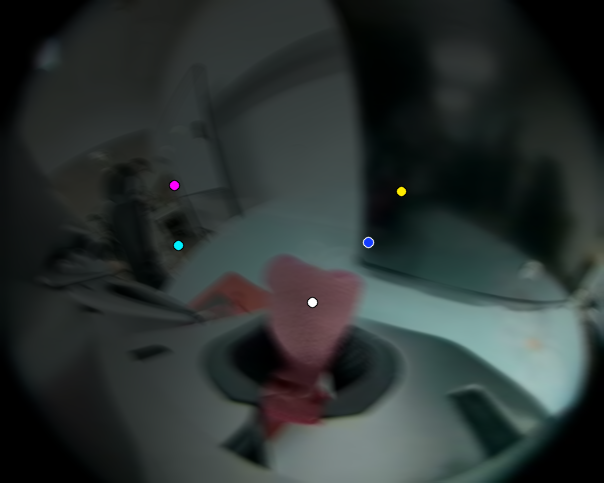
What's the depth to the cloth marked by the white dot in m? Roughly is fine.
0.05 m
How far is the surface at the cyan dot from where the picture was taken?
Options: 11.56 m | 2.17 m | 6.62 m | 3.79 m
2.17 m
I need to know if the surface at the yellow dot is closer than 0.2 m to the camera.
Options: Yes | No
Yes
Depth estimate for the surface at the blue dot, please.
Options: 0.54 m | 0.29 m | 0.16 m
0.16 m
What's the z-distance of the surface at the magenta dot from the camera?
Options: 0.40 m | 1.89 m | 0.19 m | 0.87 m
1.89 m
